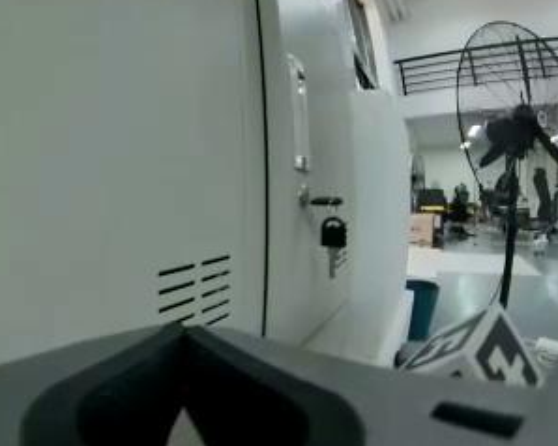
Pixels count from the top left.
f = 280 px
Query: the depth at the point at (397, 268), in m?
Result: 0.654 m or so.
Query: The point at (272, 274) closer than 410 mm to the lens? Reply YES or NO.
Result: YES.
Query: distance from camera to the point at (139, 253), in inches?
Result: 5.3 in.
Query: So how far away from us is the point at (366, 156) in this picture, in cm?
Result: Looks like 51.3 cm.
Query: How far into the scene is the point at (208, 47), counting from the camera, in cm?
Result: It's roughly 17.1 cm from the lens.
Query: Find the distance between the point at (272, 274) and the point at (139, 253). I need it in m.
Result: ~0.136 m
